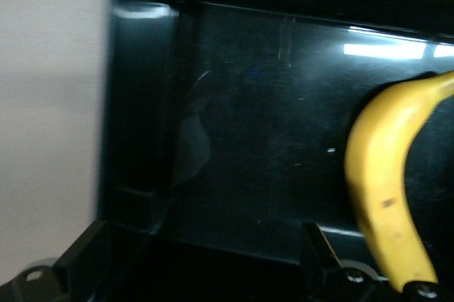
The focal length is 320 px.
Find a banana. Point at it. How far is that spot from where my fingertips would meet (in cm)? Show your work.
Where the fingertips would meet: at (205, 239), depth ≈ 16.4 cm
Banana: at (384, 130), depth ≈ 23.3 cm
Ahead = object depth - fingertip depth = 23.3 - 16.4 = 6.9 cm
Right of the fingertips ≈ 12.6 cm
Down from the fingertips ≈ -5.3 cm
Straight-line distance = √(ahead² + right² + down²) = √(6.9² + 12.6² + (-5.3)²) = 15.3 cm
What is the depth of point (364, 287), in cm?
9.9
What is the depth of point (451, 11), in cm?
19.0
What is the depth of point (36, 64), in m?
0.294
